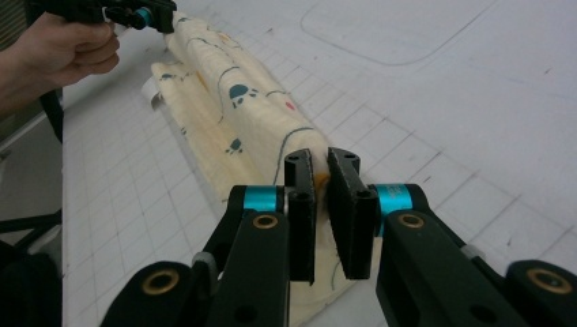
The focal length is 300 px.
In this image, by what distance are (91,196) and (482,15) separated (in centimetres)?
33.4

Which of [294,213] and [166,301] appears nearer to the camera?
[166,301]

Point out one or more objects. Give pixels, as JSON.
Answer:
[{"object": "cloth", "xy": [225, 102]}]

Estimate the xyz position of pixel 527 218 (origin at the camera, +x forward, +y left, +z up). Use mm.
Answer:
(121, -99, -23)

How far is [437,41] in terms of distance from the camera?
0.647 ft

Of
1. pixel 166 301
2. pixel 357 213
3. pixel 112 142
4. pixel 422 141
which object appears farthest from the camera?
pixel 112 142

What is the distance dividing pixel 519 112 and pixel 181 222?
0.20 metres

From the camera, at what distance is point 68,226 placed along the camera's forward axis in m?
0.25

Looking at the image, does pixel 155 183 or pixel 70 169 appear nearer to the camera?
pixel 155 183

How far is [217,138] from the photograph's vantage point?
22.2cm

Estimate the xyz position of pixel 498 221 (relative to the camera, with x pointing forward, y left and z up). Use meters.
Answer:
(0.125, -0.090, -0.025)

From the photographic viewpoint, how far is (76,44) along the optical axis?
300mm

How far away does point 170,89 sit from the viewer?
0.28 meters

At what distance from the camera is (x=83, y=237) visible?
23.2 cm

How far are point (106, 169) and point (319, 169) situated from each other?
0.822ft

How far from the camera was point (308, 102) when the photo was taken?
0.21 metres

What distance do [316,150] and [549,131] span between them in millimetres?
117

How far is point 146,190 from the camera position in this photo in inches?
9.18
